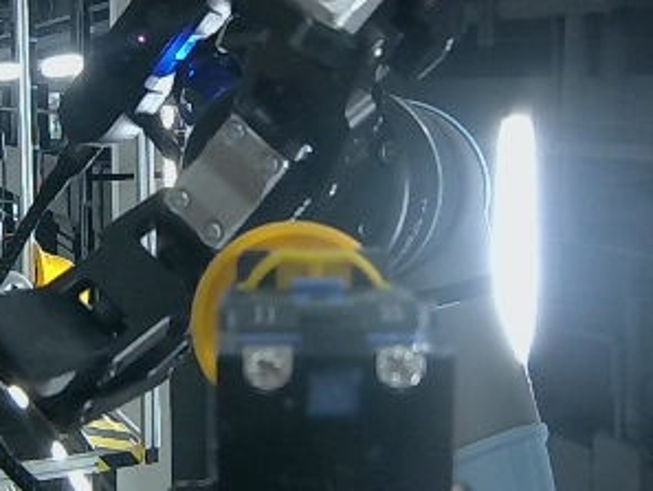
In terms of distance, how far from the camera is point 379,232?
13.42 inches

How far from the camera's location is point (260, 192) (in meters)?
0.297

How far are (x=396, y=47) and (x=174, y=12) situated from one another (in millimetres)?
82

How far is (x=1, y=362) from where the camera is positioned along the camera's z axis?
276mm

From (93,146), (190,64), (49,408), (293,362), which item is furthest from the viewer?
(93,146)

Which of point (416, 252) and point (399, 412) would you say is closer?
point (399, 412)

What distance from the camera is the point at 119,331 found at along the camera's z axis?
0.296m

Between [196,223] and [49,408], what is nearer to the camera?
[49,408]

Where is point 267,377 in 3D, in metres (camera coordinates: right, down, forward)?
(-0.008, 0.018, 0.138)

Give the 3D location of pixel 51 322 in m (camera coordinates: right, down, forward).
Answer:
(-0.080, 0.023, 0.294)

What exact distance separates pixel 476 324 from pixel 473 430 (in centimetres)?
4.2

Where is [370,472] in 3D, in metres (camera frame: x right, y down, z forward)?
(0.006, 0.030, 0.140)

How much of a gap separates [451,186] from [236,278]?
21.4 cm

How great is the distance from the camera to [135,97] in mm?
348

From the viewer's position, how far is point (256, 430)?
0.454 ft

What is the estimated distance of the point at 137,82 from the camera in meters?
0.345

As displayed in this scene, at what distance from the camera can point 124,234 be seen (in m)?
0.304

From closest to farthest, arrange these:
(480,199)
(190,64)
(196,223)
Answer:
1. (196,223)
2. (190,64)
3. (480,199)

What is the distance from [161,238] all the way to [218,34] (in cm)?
7.9

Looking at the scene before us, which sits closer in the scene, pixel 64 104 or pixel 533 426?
pixel 64 104

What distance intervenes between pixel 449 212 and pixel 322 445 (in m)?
0.264

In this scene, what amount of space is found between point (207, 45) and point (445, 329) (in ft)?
0.508

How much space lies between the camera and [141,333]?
0.975 feet
